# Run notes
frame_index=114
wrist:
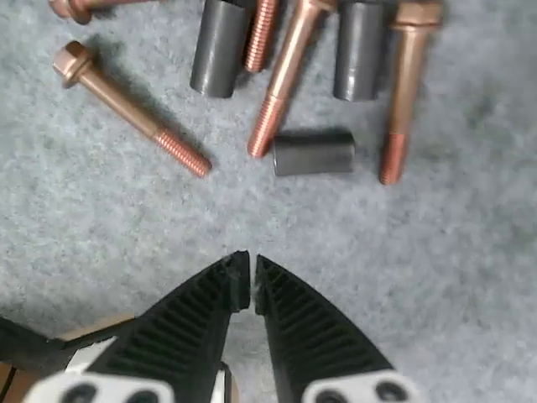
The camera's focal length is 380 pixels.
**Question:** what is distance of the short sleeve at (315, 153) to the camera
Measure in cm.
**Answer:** Estimated at 16 cm.

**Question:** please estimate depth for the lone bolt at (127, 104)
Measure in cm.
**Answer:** Roughly 16 cm.

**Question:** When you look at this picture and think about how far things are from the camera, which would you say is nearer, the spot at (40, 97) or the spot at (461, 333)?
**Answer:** The spot at (40, 97) is the nearer one.

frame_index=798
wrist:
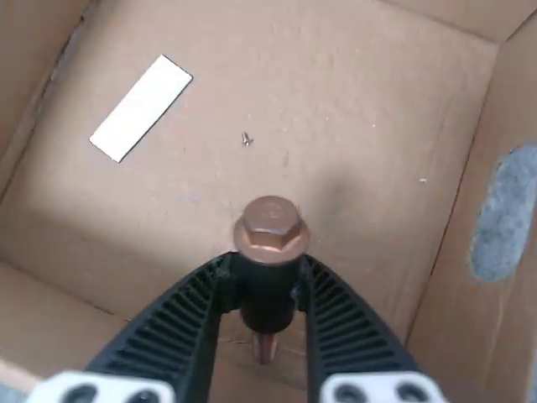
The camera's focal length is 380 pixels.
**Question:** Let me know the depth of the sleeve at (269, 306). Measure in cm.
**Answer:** Around 12 cm.

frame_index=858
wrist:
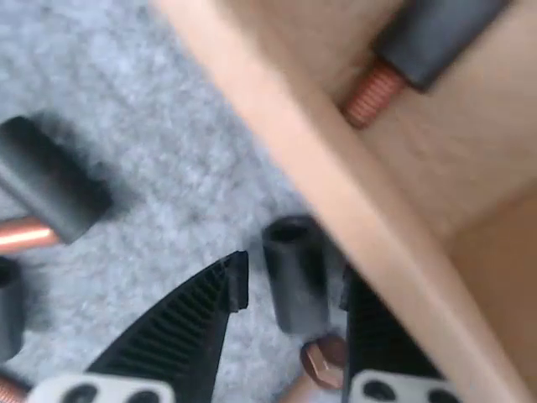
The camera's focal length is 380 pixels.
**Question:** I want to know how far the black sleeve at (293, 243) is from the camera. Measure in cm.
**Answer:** Estimated at 11 cm.

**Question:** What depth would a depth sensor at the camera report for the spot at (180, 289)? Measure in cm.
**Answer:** Depth: 11 cm.

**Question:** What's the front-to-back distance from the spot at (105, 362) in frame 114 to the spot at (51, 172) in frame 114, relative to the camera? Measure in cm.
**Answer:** The spot at (51, 172) in frame 114 sits 10 cm further back.

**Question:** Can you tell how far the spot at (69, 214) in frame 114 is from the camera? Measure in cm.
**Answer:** The camera is 20 cm from the spot at (69, 214) in frame 114.

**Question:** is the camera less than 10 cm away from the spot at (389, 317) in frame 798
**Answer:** no

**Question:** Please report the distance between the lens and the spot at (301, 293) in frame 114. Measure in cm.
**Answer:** Roughly 11 cm.

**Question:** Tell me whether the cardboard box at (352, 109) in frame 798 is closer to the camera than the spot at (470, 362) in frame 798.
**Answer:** no

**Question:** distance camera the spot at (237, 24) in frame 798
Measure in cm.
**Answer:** Roughly 19 cm.

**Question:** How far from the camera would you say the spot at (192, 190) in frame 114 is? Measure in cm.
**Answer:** The depth is 19 cm.

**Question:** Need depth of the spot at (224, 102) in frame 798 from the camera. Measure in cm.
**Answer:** The spot at (224, 102) in frame 798 sits about 18 cm away.

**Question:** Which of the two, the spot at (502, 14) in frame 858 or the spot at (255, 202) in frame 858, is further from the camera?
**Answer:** My answer is the spot at (255, 202) in frame 858.

